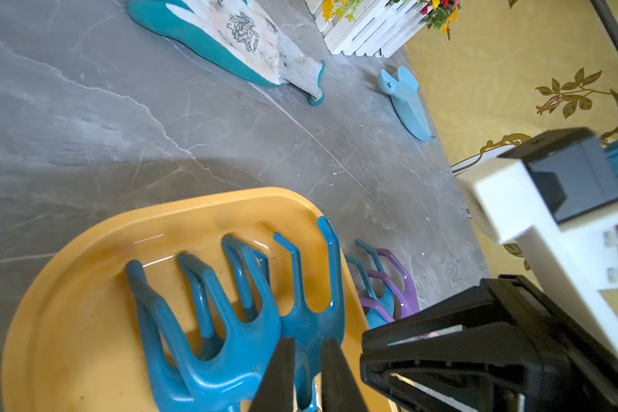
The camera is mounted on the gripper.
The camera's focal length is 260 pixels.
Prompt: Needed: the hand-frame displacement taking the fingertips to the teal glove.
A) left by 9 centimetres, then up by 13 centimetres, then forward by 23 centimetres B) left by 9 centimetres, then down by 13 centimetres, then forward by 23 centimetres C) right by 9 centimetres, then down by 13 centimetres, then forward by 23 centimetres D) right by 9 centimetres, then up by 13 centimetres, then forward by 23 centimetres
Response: A) left by 9 centimetres, then up by 13 centimetres, then forward by 23 centimetres

